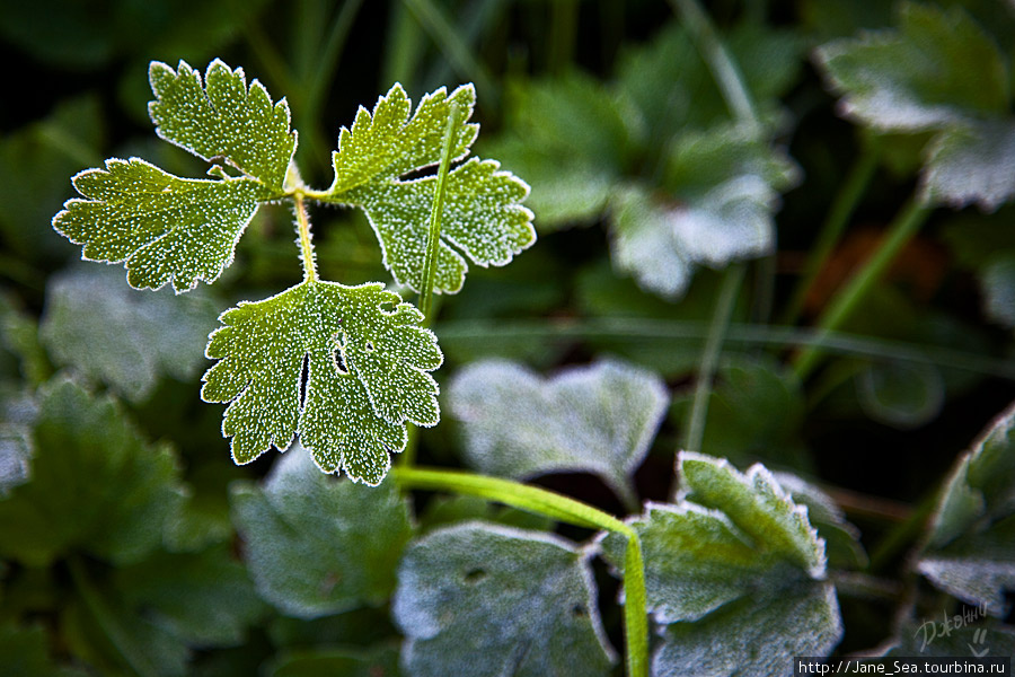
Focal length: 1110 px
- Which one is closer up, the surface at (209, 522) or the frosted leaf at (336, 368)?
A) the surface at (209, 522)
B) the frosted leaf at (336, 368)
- B) the frosted leaf at (336, 368)
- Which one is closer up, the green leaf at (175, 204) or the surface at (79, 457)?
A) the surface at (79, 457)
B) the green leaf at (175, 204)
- B) the green leaf at (175, 204)
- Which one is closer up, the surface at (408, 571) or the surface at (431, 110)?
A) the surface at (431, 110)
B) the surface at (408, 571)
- A) the surface at (431, 110)
